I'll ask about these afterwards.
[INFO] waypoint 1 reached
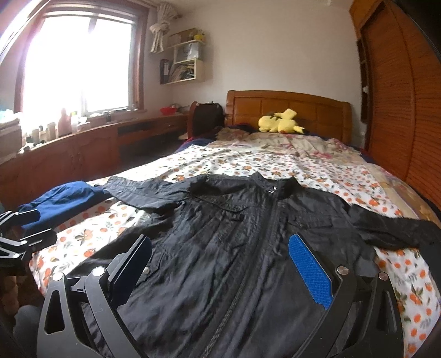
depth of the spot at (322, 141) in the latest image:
1.31 m.
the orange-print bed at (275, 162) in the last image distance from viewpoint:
0.86 m.
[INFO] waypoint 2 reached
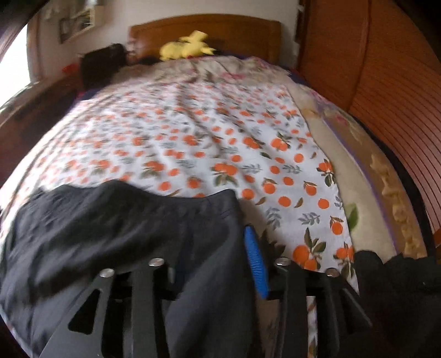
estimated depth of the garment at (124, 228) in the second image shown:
0.19 m.
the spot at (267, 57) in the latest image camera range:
1.19 m.
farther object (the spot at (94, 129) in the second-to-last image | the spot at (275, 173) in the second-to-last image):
The spot at (94, 129) in the second-to-last image.
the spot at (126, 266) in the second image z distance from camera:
0.16 m.
